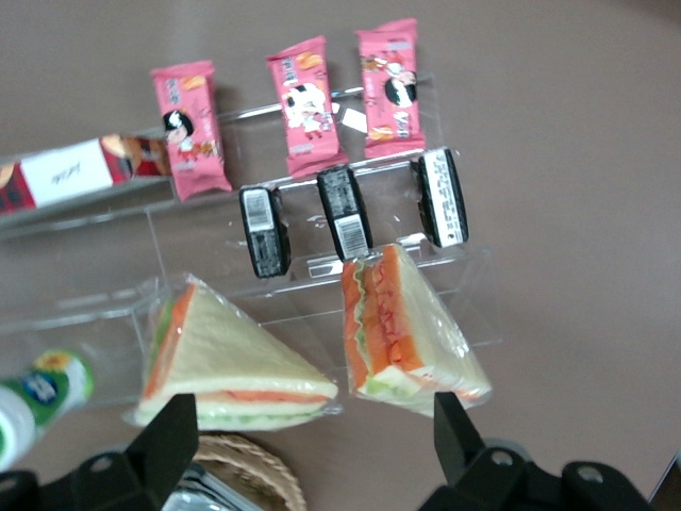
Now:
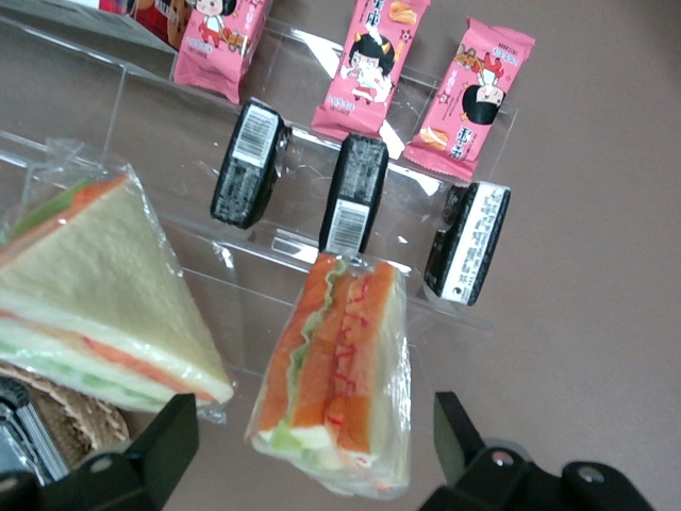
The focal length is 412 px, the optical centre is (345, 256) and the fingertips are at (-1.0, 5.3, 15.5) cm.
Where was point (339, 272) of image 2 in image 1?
[361, 268]
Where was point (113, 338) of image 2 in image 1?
[244, 383]
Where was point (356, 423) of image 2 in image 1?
[409, 352]
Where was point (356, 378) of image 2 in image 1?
[399, 329]
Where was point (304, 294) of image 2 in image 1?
[345, 296]
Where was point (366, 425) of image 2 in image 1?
[415, 350]
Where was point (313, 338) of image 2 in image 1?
[363, 320]
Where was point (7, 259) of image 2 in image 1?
[167, 366]
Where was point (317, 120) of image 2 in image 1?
[292, 168]
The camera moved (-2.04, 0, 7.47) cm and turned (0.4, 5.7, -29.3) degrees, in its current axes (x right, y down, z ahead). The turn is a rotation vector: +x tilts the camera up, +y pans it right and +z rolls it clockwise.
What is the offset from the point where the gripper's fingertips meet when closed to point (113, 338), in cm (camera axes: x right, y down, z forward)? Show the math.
Same point in image 1: (244, 383)
Lens distortion: small
Without the rotation = (244, 383) rotated by (-0.4, -5.7, 29.3) degrees = (148, 312)
Parallax in x = 148 - 113 = 35 px
Pixels from centre = 148 - 345 = -197 px
Depth = (focal length × move right - pixels from centre × move ahead) / parallax = (412 × (-2.04) - (-197) × 7.47) / 35 = (-840.48 - (-1471.59)) / 35 = 631.11 / 35 = 18.0 cm
Right of the camera ≈ -10.3 cm
Down from the camera ≈ 3.6 cm
Offset = (right, down, depth) - fingertips = (-10.3, 3.6, 18.0) - (-1.0, 5.3, 15.5) = (-9.3, -1.7, 2.5) cm
If I closed now, would that point be between the fingertips? no
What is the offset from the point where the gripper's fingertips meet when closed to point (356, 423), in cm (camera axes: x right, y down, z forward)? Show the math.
Same point in image 1: (409, 352)
Lens distortion: small
Without the rotation = (409, 352) rotated by (-0.4, -5.7, 29.3) degrees = (314, 363)
Parallax in y = 363 - 423 = -60 px
Pixels from centre = 363 - 256 = 107 px
Depth = (focal length × move down - pixels from centre × move ahead) / parallax = (412 × 0 - 107 × 7.47) / (-60) = (0 - 799.29) / (-60) = -799.29 / (-60) = 13.3 cm
Right of the camera = (x - centre x) × depth / focal length = (356 - 345) × 13.3 / 412 = 0.4 cm
Down from the camera = (y - centre y) × depth / focal length = (423 - 256) × 13.3 / 412 = 5.4 cm
Offset = (right, down, depth) - fingertips = (0.4, 5.4, 13.3) - (-1.0, 5.3, 15.5) = (1.4, 0.1, -2.2) cm
If I closed now, would that point be between the fingertips? yes
